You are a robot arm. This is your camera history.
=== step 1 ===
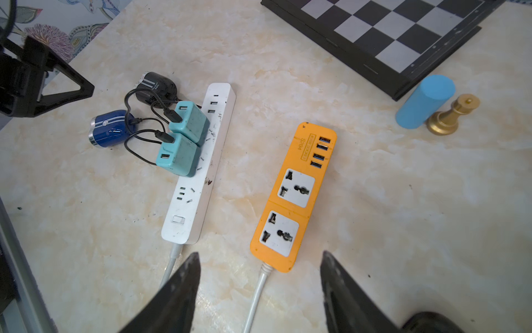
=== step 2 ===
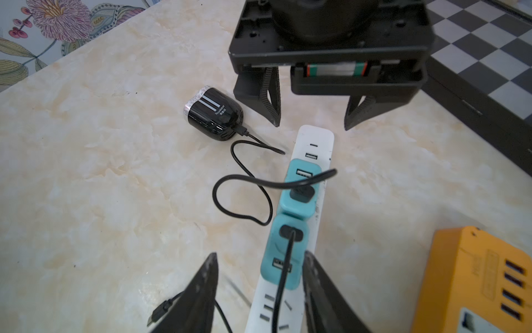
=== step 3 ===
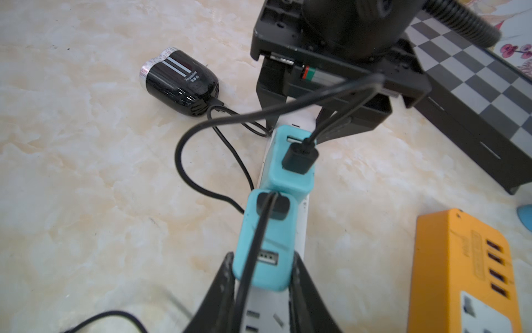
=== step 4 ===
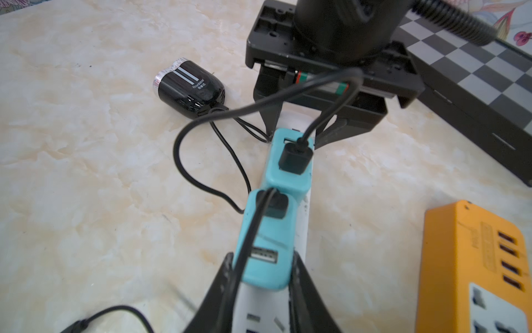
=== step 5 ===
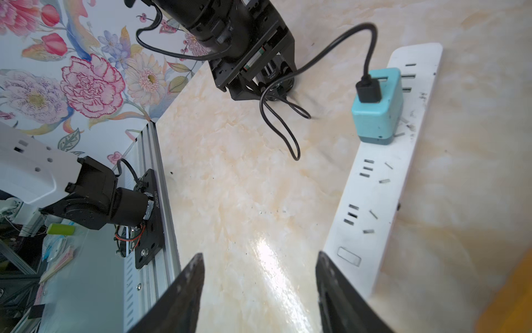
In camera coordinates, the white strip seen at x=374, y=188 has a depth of 0.16 m.
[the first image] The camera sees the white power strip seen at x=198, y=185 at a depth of 0.24 m.
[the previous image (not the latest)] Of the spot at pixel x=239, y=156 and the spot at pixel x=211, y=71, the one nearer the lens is the spot at pixel x=239, y=156.
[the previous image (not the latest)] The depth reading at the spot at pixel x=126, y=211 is 0.16 m.
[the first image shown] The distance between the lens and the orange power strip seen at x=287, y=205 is 0.21 m.
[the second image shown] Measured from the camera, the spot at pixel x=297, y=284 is 0.12 m away.
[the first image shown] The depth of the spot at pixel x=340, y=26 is 0.27 m.
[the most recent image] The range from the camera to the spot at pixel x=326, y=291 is 0.08 m.
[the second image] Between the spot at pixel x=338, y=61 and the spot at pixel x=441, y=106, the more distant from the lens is the spot at pixel x=441, y=106.
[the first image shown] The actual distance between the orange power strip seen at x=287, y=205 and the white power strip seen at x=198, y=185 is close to 0.12 m.
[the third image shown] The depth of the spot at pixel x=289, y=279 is 0.08 m.
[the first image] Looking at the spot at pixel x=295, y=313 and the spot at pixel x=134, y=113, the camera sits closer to the spot at pixel x=295, y=313.
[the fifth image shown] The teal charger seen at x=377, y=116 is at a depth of 0.14 m.
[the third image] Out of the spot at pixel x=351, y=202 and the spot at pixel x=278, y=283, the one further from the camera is the spot at pixel x=351, y=202.
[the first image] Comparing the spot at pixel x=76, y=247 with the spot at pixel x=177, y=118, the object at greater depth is the spot at pixel x=76, y=247.
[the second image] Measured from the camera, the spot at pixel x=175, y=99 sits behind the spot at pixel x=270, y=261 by 0.16 m.
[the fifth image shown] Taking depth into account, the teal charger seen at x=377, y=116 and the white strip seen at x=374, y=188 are 0.06 m apart.
